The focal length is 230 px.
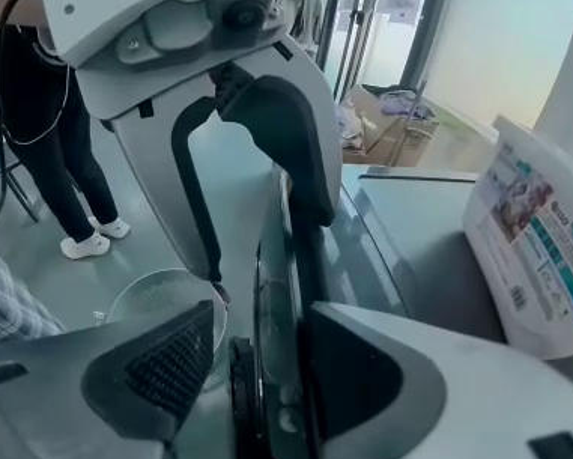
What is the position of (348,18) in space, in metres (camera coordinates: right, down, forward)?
(0.719, -2.206, 1.788)

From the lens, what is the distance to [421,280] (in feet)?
0.46

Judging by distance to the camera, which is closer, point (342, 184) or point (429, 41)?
point (342, 184)

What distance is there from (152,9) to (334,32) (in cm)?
316.5

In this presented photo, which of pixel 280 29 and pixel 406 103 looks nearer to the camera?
pixel 280 29

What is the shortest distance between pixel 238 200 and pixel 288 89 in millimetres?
1259

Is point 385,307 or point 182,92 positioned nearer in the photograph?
point 182,92

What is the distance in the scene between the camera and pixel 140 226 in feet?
3.53

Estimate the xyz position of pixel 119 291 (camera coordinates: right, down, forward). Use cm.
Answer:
(-73.6, 29.8, 85.8)

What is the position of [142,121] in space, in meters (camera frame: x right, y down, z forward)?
(-0.073, -0.054, 0.093)

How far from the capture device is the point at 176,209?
10.9cm

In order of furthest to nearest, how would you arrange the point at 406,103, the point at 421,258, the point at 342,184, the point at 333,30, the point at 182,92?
the point at 333,30 → the point at 406,103 → the point at 342,184 → the point at 421,258 → the point at 182,92

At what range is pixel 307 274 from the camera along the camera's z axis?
0.13m

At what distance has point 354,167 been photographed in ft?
0.70

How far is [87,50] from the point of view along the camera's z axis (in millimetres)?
64

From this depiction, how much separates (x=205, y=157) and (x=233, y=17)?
1.66 m

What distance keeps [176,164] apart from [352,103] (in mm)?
1362

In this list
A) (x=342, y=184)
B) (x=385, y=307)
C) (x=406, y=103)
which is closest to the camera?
(x=385, y=307)

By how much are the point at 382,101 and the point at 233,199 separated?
0.99 meters

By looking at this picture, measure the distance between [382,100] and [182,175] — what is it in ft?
3.98

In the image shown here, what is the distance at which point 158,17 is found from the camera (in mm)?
70

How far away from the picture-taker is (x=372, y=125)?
40.52 inches

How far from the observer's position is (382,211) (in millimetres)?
180
